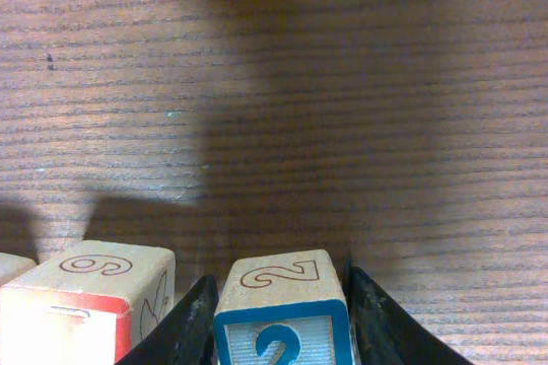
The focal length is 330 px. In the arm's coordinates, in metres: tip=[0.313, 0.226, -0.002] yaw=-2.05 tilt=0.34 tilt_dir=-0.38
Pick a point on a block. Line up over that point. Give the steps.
Block: pixel (281, 324)
Spot straight below the gripper: (274, 301)
Gap right in the picture ≈ 0.003 m
Gap up in the picture ≈ 0.006 m (measured parallel to the ground, though from here the point appears below the landing spot)
Picture right, in the arm's axes = (cos(yaw), sin(yaw)) = (cos(-2.05), sin(-2.05)) = (-0.461, -0.887)
Picture up, in the arm's axes = (-sin(yaw), cos(yaw)) = (0.887, -0.461)
Move = gap right × picture right + gap up × picture up = 0.003 × (-0.461, -0.887) + 0.006 × (0.887, -0.461) = (0.004, -0.005) m
New position = tip + move = (0.313, 0.226) + (0.004, -0.005) = (0.317, 0.221) m
Length of the move = √(0.004² + (-0.005)²) = 0.006 m
Already lined up (within 0.02 m)? 0.006 < 0.02, so yes
